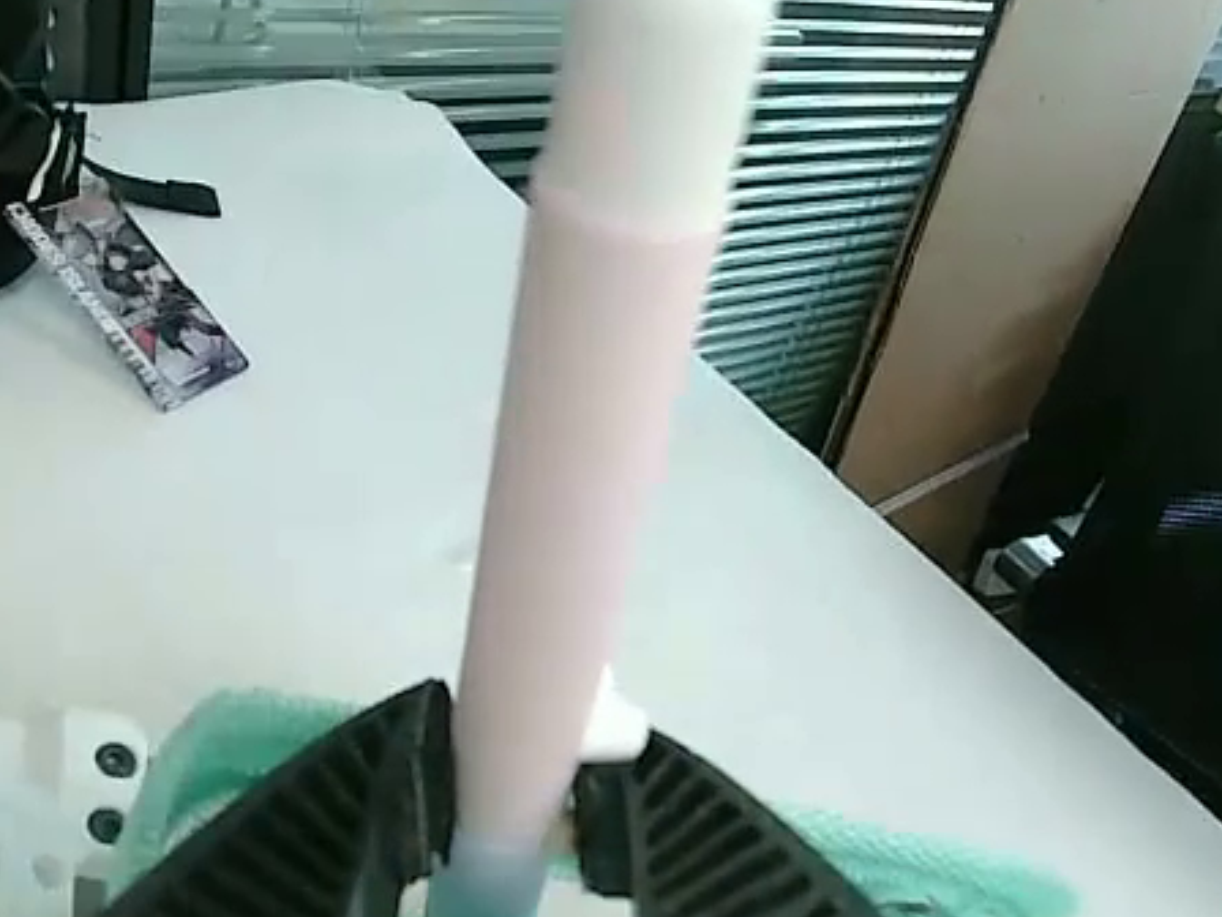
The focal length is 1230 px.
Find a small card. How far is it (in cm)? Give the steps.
Pixel: (85, 238)
Opposite edges: (60, 206), (208, 389)
Size in pixels = sqrt((208 - 60)^2 + (389 - 206)^2) = 235 px
Actual size ≈ 9.0 cm
Distance = focal length * actual size / size in pixels = 1230 * 9.0 / 235 = 47.1 cm
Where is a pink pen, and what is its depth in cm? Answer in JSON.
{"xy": [620, 227], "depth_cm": 9.2}
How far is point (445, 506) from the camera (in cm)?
49.7
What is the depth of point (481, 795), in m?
0.13
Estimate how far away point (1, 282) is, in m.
0.50
